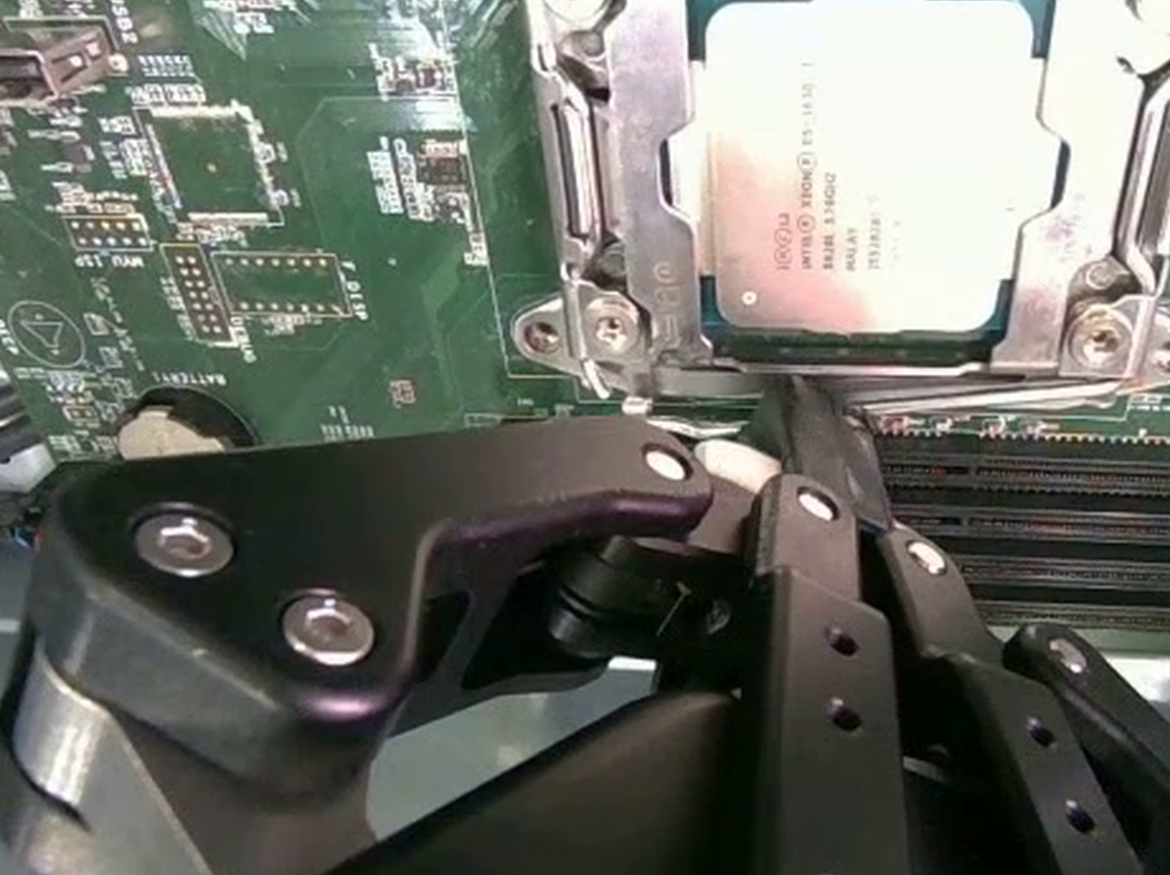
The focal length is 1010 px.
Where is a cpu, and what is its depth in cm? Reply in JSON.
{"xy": [874, 168], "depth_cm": 12.8}
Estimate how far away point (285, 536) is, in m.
0.076
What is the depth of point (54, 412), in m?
0.177
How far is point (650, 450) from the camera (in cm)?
11.3
